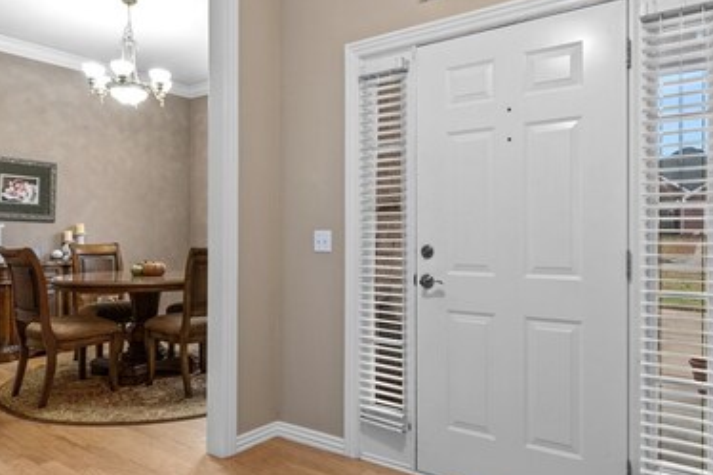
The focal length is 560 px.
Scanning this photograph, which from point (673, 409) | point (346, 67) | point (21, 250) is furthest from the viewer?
point (21, 250)

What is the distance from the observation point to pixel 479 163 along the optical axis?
2460 mm

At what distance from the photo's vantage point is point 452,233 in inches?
100

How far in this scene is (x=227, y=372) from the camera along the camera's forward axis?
2.86m

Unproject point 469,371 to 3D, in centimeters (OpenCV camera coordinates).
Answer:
(51, 60, 252)

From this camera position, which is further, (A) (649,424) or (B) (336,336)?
(B) (336,336)

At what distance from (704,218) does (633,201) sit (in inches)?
9.3

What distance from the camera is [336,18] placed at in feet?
9.63

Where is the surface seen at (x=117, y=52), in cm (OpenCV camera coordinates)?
(-244, -189, 574)

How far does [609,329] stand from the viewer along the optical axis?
215 centimetres

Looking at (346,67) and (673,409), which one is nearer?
(673,409)

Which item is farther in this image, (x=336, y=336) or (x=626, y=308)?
(x=336, y=336)

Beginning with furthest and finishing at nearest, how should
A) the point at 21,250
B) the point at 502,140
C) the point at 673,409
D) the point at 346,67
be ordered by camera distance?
the point at 21,250, the point at 346,67, the point at 502,140, the point at 673,409

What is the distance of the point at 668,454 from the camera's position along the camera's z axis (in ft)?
6.62

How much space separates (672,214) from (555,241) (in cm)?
43

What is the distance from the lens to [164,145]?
6.72 metres

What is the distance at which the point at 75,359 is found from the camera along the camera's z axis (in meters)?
4.95

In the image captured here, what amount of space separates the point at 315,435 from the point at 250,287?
0.87m

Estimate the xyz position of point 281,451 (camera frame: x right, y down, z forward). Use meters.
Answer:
(-0.39, 1.11, 2.95)

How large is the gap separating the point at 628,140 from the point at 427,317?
115 cm

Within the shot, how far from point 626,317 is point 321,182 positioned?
1611 millimetres

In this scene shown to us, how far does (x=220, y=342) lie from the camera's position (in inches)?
112

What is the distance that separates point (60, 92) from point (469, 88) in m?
4.86
